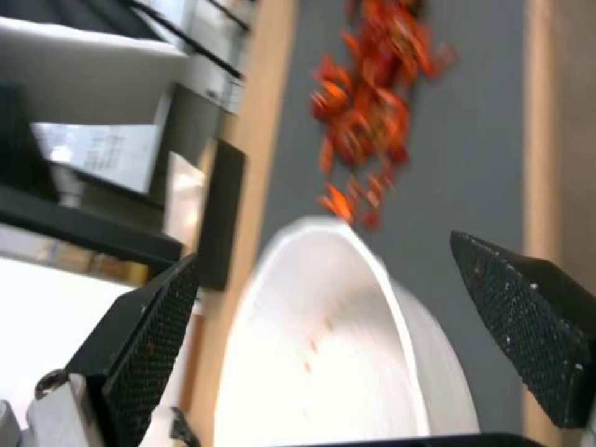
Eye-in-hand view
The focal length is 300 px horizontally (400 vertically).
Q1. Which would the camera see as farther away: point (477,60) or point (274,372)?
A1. point (274,372)

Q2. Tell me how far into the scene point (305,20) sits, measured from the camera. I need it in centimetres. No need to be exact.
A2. ~57 cm

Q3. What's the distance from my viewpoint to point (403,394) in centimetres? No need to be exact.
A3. ~25 cm

